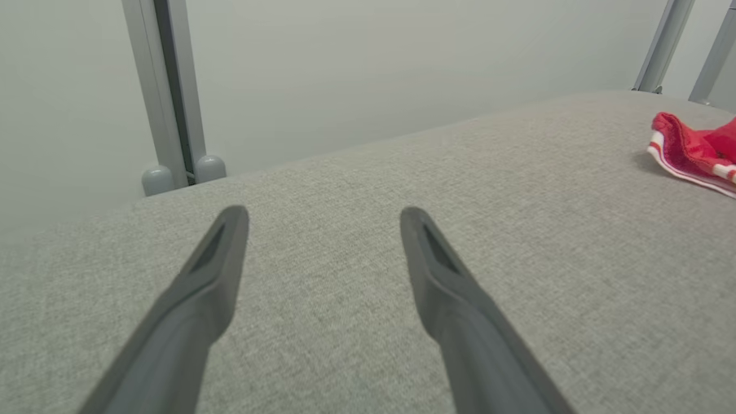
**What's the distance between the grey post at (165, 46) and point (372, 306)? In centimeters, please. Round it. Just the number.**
45

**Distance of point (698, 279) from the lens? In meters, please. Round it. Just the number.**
0.19

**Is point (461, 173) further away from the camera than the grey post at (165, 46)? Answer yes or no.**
No.

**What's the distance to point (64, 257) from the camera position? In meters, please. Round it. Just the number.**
0.19

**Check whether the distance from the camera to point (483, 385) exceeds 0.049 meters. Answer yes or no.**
Yes.

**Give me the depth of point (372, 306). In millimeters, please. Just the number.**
164

